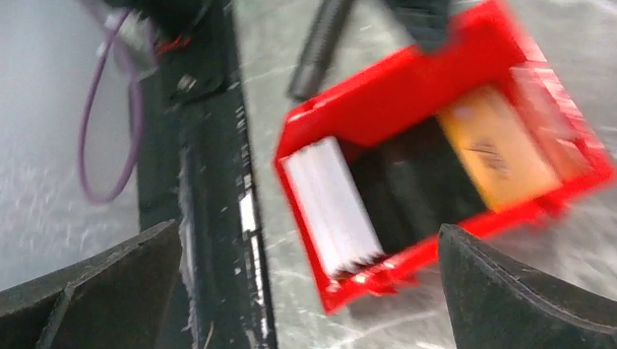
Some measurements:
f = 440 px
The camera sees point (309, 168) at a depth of 0.29 m.
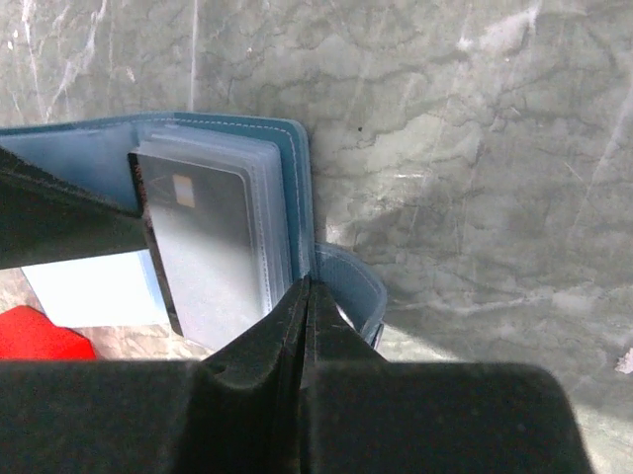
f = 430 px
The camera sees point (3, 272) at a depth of 0.36 m.
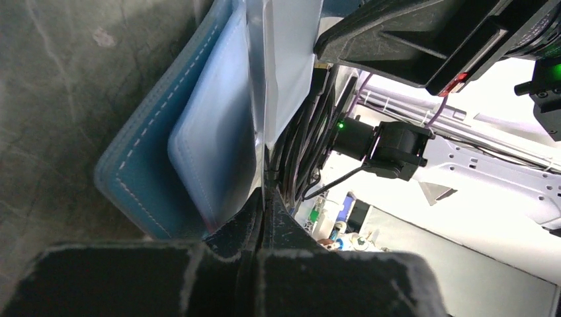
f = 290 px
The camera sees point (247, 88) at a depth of 0.11 m.
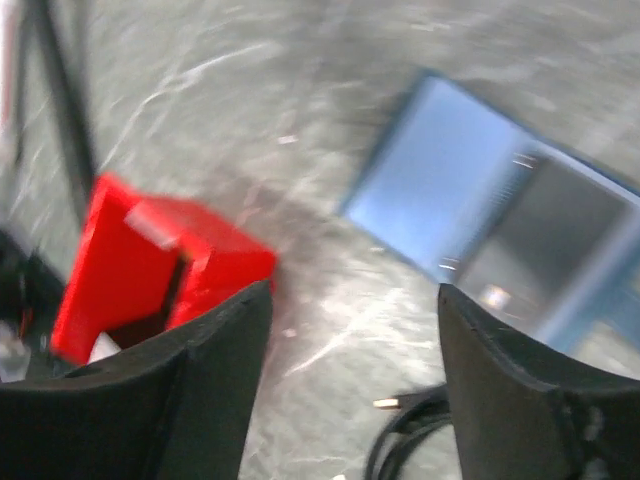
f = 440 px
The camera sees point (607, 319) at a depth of 0.21 m.
